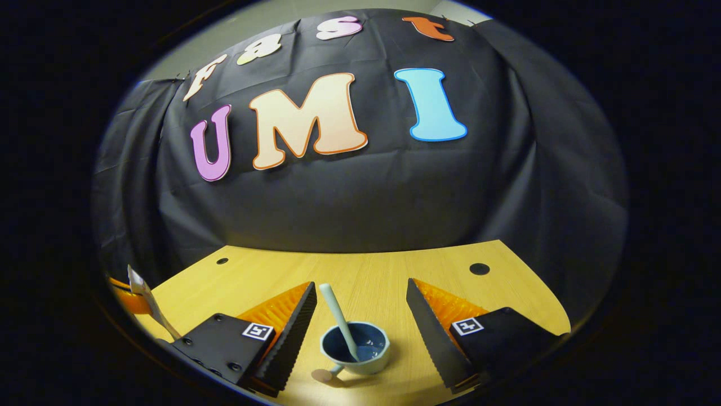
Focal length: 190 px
Guess how far the surface at (492, 185) is from the lens. Report lengths in cm.
=> 45 centimeters
How far from the camera would you say the surface at (470, 213) is (cm)?
=> 49 centimeters
ok so the surface at (304, 223) and the surface at (394, 267), which one is further away from the camera in this shot
=> The surface at (304, 223)
At what distance from the camera does the surface at (431, 179) appear (cm)?
=> 47 centimeters
How far apart are the surface at (394, 267) and the surface at (470, 213) in real space, point to point (cm)?
=> 30 centimeters
How far apart are the surface at (266, 238) and the surface at (277, 174) in real space, point to point (cm)?
=> 26 centimeters
Can you measure the surface at (431, 179) to the surface at (492, 185) (cm)?
=> 21 centimeters
Please tell me the depth of the surface at (277, 174) as seen from the camera. Report lengths in cm.
=> 51 centimeters
